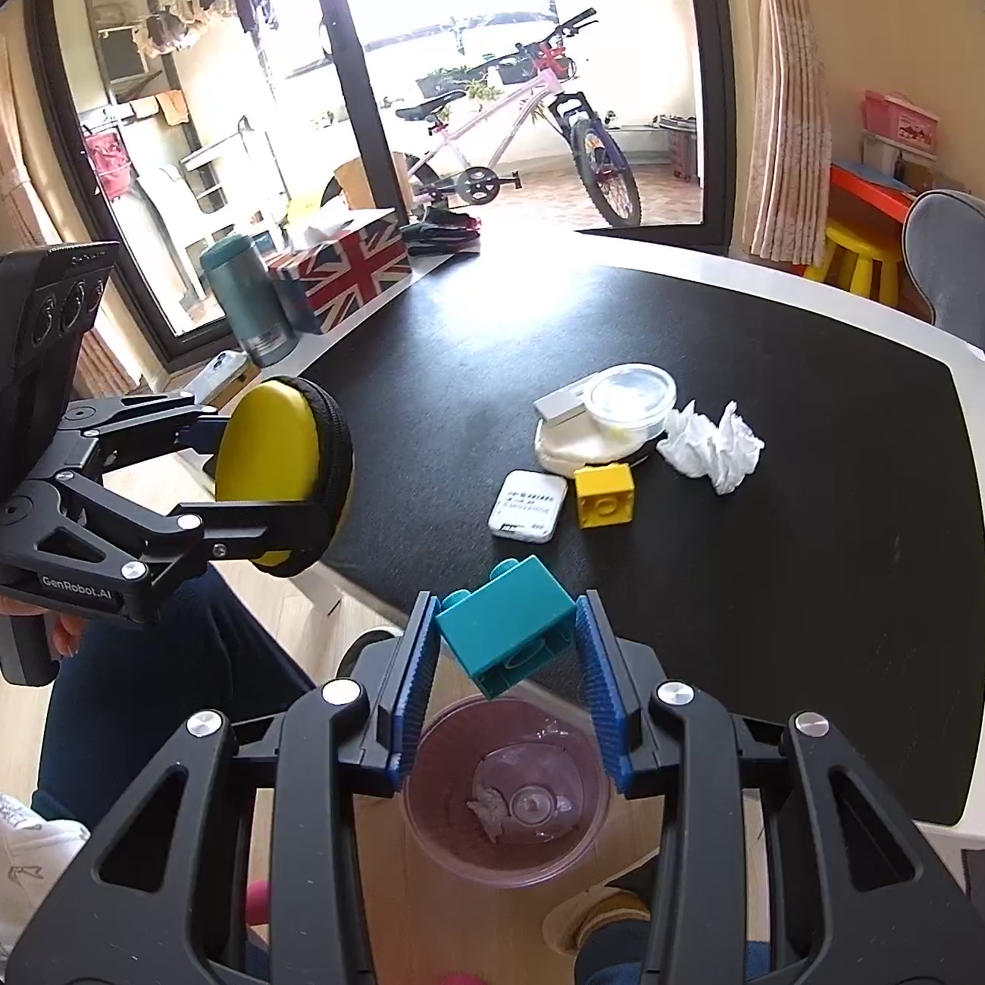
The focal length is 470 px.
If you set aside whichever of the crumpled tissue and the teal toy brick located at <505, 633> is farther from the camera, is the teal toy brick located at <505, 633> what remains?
Yes
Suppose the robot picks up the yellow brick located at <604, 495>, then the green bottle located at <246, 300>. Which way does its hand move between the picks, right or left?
Left
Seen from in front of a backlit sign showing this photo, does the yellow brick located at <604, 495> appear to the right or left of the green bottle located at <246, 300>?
Right
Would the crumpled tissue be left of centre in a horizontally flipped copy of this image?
Yes
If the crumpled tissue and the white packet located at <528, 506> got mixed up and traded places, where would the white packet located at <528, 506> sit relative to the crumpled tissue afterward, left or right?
Right
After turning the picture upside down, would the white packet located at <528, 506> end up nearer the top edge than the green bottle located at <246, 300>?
Yes
